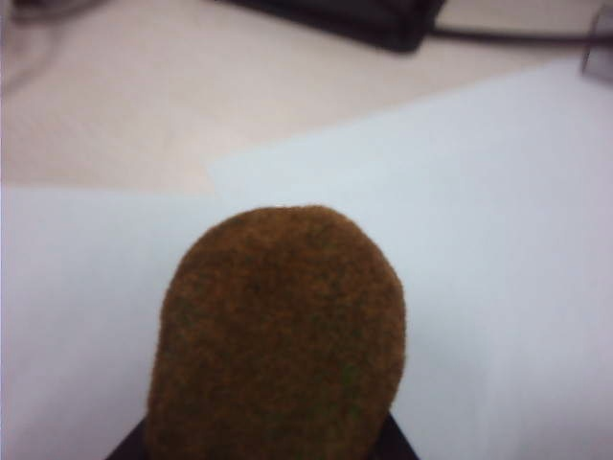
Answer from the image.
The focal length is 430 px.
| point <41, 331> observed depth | 0.163 m. |
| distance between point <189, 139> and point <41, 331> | 0.115 m. |
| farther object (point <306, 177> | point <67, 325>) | Point <306, 177>. |
